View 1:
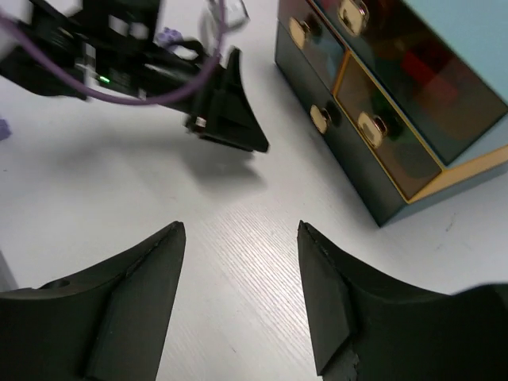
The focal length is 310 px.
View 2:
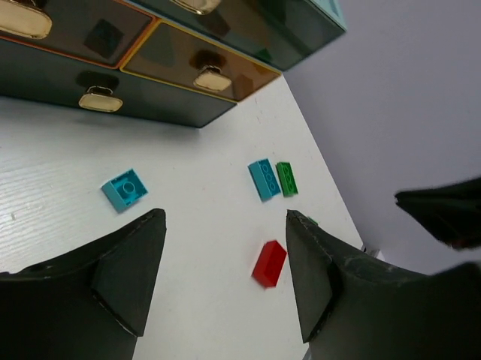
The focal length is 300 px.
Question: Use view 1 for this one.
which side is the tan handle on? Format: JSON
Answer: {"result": "right"}

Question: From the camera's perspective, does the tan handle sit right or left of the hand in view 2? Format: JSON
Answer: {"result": "left"}

